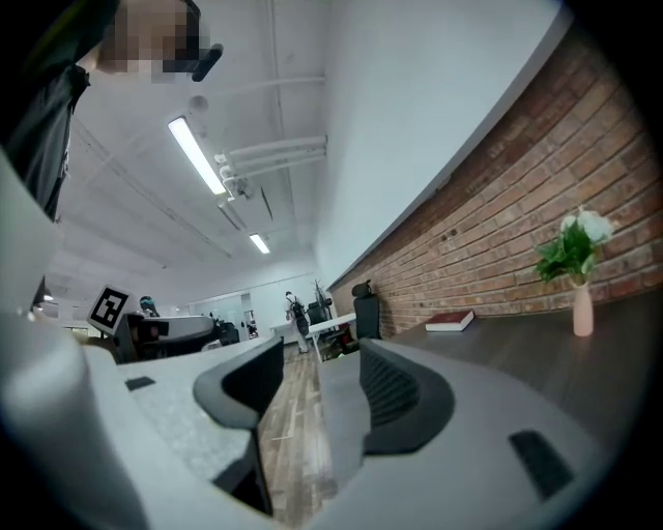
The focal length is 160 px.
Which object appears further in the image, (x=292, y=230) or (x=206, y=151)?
(x=292, y=230)

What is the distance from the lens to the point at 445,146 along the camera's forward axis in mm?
430

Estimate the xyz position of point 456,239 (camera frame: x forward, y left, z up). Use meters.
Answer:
(0.647, -0.673, 0.137)

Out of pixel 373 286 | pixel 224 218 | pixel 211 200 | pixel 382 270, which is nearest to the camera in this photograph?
pixel 382 270

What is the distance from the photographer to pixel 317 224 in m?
3.386

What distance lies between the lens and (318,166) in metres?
2.153

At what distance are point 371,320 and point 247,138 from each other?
2708mm

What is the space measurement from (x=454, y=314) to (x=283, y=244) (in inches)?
187.04

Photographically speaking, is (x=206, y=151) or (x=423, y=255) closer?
(x=423, y=255)

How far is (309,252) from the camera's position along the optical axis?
16.545 feet

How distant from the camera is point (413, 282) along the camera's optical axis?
1.066m

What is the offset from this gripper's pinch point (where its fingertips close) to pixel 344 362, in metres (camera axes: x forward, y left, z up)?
(0.633, -0.119, -0.447)

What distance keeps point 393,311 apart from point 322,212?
78.46 inches

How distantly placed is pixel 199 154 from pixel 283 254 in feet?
12.225

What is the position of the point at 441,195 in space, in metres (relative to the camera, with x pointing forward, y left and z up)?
(0.655, -0.613, 0.370)

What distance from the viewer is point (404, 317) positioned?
1.267 m

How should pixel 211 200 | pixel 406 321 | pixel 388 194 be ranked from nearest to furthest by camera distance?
pixel 388 194, pixel 406 321, pixel 211 200

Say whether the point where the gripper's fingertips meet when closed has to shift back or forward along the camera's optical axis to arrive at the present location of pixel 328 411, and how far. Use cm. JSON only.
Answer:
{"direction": "forward", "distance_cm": 27.3}

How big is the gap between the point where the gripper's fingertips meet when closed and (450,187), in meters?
0.905

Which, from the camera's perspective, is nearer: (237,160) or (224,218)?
(237,160)

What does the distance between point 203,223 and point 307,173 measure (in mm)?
2560

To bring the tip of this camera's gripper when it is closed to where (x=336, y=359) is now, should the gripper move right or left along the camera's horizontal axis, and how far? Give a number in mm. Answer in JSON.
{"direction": "right", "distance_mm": 83}

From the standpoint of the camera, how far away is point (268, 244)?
444.1 centimetres

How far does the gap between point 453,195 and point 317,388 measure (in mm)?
2346

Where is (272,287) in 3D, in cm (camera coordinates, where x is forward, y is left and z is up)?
(453.0, 148.0, -60.9)

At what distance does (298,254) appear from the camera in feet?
16.268

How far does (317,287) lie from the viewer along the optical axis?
433.9 centimetres
